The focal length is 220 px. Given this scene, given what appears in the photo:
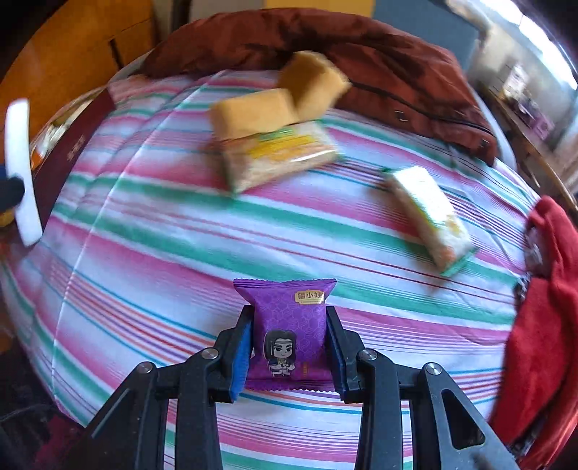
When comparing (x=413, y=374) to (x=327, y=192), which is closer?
(x=413, y=374)

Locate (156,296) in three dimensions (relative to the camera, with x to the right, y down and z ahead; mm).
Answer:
(-92, 30, 135)

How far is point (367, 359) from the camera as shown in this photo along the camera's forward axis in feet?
0.235

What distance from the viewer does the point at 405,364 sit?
4.91 inches

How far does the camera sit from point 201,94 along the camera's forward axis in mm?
230

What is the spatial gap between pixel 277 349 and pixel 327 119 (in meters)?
0.234

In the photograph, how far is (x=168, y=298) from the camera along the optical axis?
0.445ft

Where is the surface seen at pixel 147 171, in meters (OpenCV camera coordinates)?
(-0.138, -0.081, 0.176)

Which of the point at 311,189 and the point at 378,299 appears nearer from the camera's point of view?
the point at 378,299

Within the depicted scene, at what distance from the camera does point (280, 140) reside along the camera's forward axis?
16.7cm

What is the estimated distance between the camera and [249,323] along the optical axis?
97 millimetres

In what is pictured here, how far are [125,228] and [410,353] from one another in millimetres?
245

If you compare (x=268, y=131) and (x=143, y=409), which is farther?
(x=268, y=131)

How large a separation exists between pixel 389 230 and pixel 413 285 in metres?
0.048

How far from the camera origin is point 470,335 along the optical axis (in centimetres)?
13.0

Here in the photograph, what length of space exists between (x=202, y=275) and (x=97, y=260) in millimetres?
107

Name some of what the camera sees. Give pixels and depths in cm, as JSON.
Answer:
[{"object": "purple snack packet", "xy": [287, 325], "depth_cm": 9.3}]

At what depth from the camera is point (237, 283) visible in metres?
0.109
